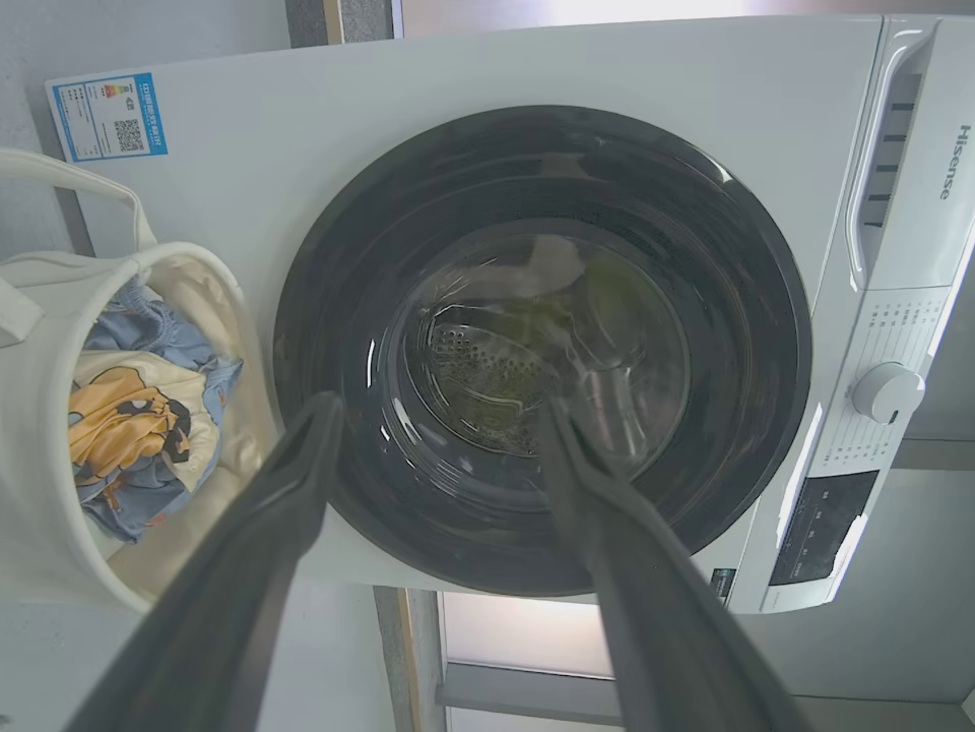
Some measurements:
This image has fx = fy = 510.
Q1. Could a parallel gripper set to 13 centimetres close around the blue label sticker? Write 1 for yes and 0 for no.
A1. 1

Q2. Tell me: the blue label sticker or the garment at (142,428), which is nearer the camera?
A2. the garment

Q3. distance the garment at (142,428) and the blue label sticker at (111,115)
[cm] No need to be exact. Write numbers in words.
A3. twenty-nine centimetres

